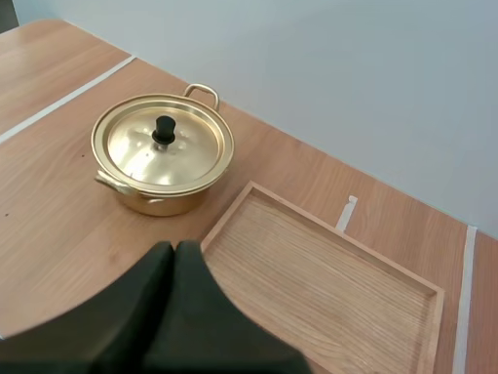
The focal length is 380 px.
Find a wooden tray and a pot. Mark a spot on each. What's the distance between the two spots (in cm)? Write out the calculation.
Wooden tray: pixel (325, 279), depth ≈ 43.0 cm
Pot: pixel (161, 162), depth ≈ 42.7 cm
Difference across the image ≈ 22.9 cm
Depth difference = 43.0 - 42.7 = 0.3 cm
Straight-line distance = √(difference across the image² + depth difference²) = √(22.9² + 0.3²) = 22.9 cm
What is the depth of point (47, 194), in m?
0.460
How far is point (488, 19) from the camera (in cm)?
38.4
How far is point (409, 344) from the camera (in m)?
0.394
